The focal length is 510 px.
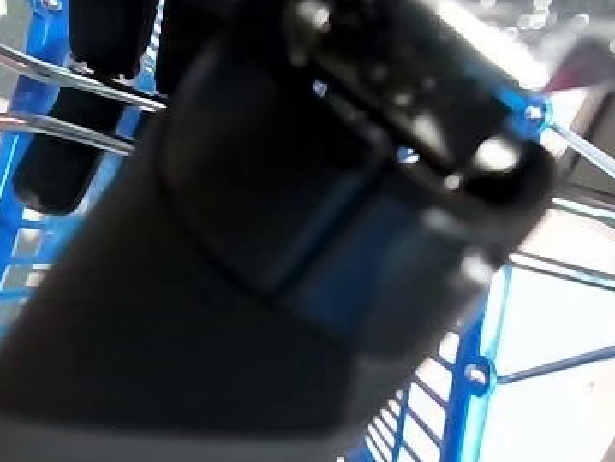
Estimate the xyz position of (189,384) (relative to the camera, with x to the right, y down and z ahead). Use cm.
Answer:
(-1.2, 1.5, 5.2)

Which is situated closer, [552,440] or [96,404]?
[96,404]

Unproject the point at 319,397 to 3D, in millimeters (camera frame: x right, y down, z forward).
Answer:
(1, 17, 53)

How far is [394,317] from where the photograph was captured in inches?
2.09

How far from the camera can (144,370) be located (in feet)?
0.168

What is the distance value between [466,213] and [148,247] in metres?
0.032

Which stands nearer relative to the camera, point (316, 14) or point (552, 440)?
point (316, 14)

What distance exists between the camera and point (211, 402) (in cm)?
5.2

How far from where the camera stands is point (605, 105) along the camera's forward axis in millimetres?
654

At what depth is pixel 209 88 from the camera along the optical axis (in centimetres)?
5.1

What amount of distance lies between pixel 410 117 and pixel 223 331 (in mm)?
28

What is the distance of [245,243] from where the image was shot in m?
0.051

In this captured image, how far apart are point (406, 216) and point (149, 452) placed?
34 millimetres

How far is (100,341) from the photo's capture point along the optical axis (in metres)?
0.051

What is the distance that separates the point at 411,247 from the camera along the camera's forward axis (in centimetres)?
5.2

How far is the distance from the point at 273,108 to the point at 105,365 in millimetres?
30

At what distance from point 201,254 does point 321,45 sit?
0.079 feet

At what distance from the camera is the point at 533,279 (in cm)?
77.2

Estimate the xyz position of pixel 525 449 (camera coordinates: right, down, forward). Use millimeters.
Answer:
(350, 352, 864)

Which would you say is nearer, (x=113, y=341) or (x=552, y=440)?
(x=113, y=341)
